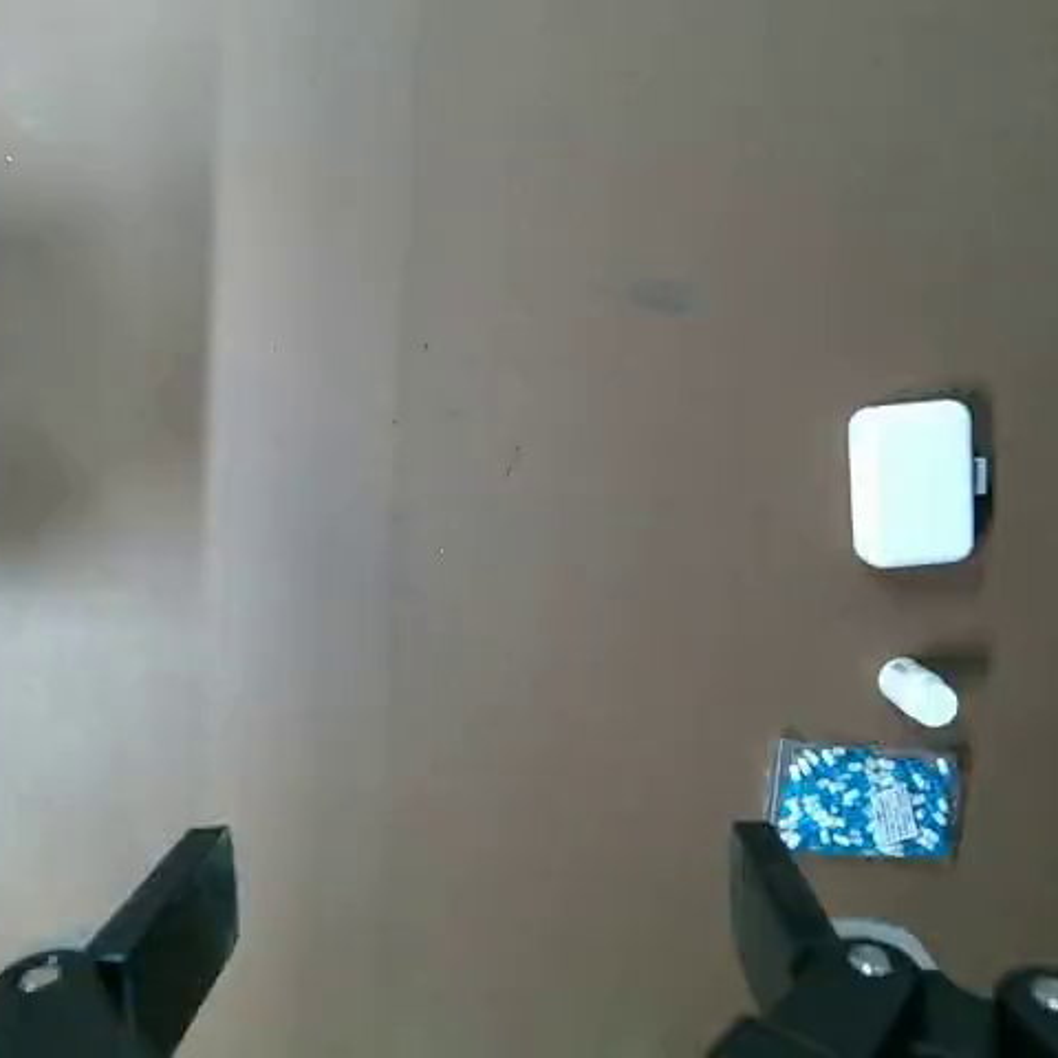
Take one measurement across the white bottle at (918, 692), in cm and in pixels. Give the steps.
Physical span ≈ 5.9 cm
Opposite edges: (885, 664), (952, 720)
Apparent span = √((952 − 885)² + (720 − 664)²) = 87 px
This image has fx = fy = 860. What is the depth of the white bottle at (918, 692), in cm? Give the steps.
Depth = focal length × physical span ÷ apparent span = 860 × 5.9 ÷ 87 = 58.3 cm
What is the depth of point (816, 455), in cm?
58.9
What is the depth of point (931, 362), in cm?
58.0
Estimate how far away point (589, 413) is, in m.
0.58
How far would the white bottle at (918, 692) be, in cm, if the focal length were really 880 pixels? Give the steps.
Depth = focal length × physical span ÷ apparent span = 880 × 5.9 ÷ 87 = 59.7 cm
